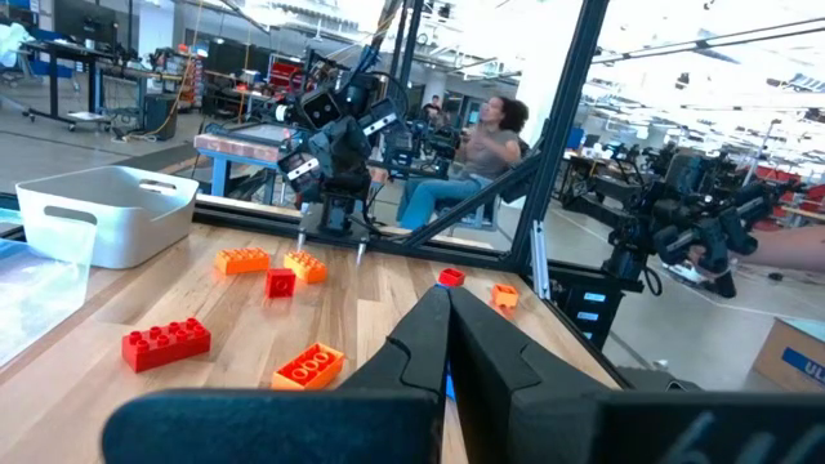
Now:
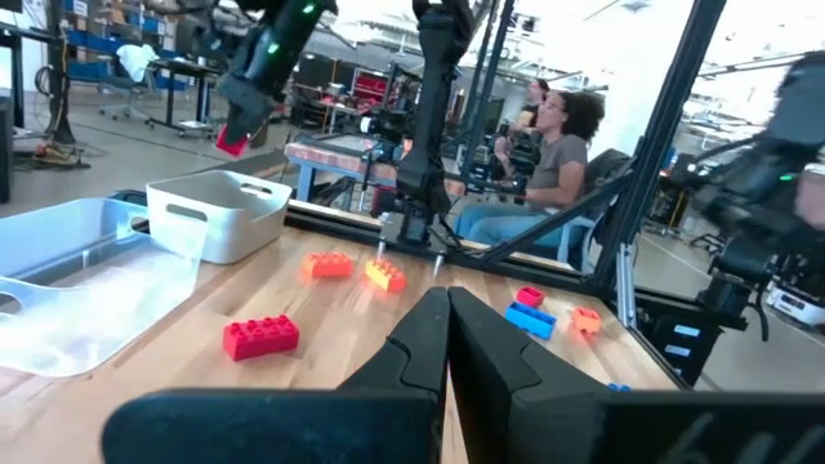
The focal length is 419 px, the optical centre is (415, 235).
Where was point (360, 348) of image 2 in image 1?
[280, 345]
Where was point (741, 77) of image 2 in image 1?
[635, 64]
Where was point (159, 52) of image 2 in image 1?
[33, 32]
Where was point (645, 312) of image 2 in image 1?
[558, 283]
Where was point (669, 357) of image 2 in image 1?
[580, 324]
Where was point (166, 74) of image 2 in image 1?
[46, 58]
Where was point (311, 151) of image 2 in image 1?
[223, 142]
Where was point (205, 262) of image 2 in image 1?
[98, 268]
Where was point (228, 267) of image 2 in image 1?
[128, 271]
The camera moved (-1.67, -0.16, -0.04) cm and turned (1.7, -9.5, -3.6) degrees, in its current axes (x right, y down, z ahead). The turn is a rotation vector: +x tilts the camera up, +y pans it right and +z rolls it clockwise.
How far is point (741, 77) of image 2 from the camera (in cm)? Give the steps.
In image 1: (635, 64)
Lens distortion: small
With the camera's turn undone = (635, 64) rotated by (-1.7, 9.5, 3.6) degrees = (741, 78)
Parallax in y = 78 - 77 = 1 px, too small to triangulate
Depth by eye ~ 396.4 cm
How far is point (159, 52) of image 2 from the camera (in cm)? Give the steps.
In image 1: (33, 32)
Lens distortion: small
With the camera's turn undone = (33, 32) rotated by (-1.7, 9.5, 3.6) degrees = (159, 51)
Parallax in y = 51 - 52 = -1 px, too small to triangulate
Depth by eye ~ 440.4 cm
